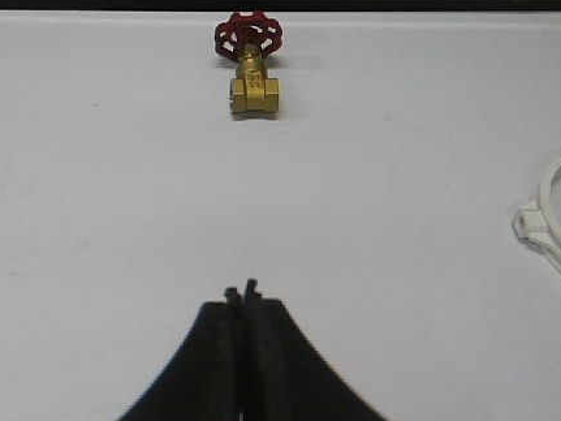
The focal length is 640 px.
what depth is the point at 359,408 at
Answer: 84 mm
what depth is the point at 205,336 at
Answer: 108 mm
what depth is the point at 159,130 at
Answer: 444 mm
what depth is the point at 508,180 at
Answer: 446 mm
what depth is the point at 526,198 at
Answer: 437 mm
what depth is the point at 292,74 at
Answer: 496 mm
